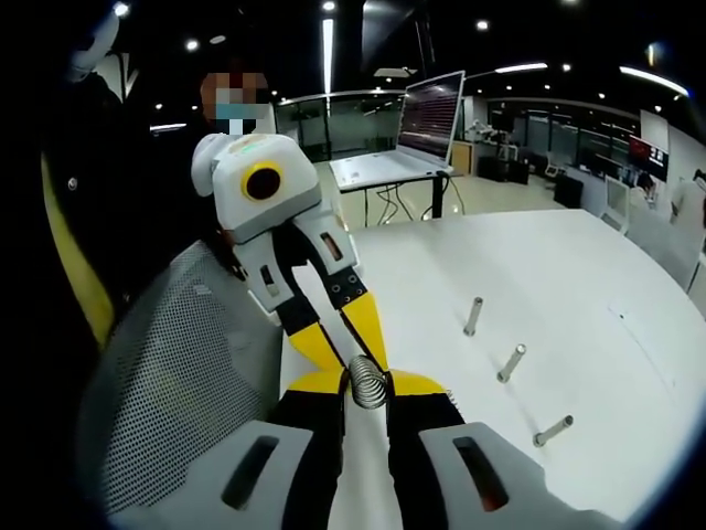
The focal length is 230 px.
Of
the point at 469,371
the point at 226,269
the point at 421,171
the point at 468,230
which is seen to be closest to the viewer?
the point at 469,371

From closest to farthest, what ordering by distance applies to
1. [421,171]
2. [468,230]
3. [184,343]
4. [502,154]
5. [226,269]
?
[184,343]
[226,269]
[421,171]
[468,230]
[502,154]

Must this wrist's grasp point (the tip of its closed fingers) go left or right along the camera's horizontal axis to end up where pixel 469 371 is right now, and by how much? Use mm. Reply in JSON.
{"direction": "right", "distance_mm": 123}

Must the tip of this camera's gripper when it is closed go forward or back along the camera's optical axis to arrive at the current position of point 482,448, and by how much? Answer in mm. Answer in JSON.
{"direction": "back", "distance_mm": 82}

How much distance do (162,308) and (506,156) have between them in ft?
17.737

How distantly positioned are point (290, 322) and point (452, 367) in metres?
0.204

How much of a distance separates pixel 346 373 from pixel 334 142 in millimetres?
5924

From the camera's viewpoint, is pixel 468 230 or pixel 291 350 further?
pixel 468 230

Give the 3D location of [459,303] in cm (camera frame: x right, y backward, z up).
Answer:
(15.0, -33.4, -5.2)

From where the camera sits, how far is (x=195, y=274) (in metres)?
0.218

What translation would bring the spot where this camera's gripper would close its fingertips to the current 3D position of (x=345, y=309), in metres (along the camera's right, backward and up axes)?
(-0.013, -0.013, 0.037)

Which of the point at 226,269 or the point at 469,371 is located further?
the point at 226,269

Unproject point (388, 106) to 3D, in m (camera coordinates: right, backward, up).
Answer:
(0.654, -4.587, 3.892)

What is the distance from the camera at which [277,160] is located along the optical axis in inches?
4.87

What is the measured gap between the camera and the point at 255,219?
0.144 m

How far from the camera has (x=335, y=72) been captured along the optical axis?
12.259 ft

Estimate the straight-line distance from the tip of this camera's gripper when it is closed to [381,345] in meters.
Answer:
0.020

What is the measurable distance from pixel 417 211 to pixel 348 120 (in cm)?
368.6

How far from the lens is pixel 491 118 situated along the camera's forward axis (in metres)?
3.657

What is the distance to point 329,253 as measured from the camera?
0.518 ft

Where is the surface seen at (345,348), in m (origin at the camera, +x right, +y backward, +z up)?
(-0.020, -0.287, -0.101)

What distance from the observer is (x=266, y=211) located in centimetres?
14.5

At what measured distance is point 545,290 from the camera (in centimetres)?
32.3

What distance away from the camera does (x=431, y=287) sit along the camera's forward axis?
37.0cm

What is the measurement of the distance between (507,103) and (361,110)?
141.33 inches

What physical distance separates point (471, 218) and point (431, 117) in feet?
0.969
